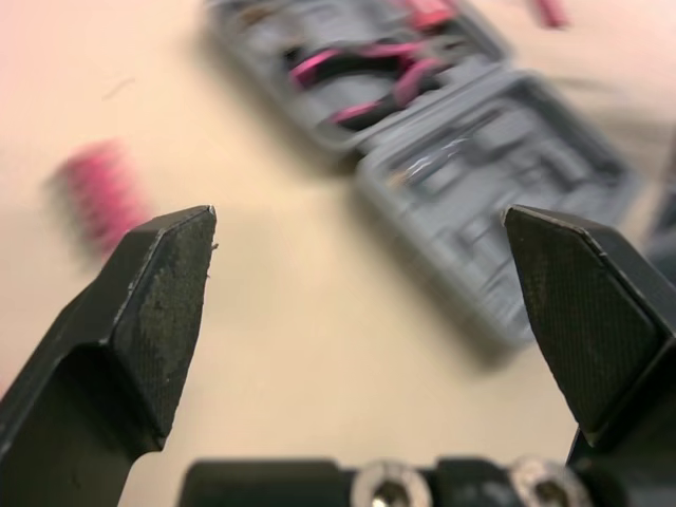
Which is nearer to us in this shot, the surface at column 363, row 165 or the surface at column 144, row 362? -> Going with the surface at column 144, row 362.
Which is nearer to us in this shot, the surface at column 566, row 255 or the surface at column 327, row 74? -> Going with the surface at column 566, row 255.
Which is nearer to us in this shot, the surface at column 570, row 259 or the surface at column 410, row 149? -> Going with the surface at column 570, row 259.
From this vantage point, how far off is the surface at column 596, row 301? -> Depth: 0.065 m.
